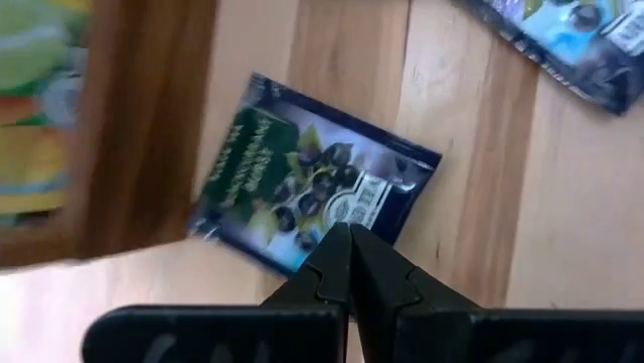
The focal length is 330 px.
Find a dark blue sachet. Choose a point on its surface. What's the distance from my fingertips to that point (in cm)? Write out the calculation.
Where the fingertips would meet: pixel (354, 241), depth ≈ 11.0 cm
Dark blue sachet: pixel (313, 182), depth ≈ 12.0 cm
Ahead = object depth - fingertip depth = 12.0 - 11.0 = 1.0 cm
Right of the fingertips ≈ -1.4 cm
Down from the fingertips ≈ -2.0 cm
Distance = sqrt(ahead^2 + right^2 + down^2) = sqrt(1.0^2 + (-1.4)^2 + (-2.0)^2) = 2.6 cm
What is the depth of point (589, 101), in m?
0.104
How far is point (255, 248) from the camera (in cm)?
12.4
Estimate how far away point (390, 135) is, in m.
0.114
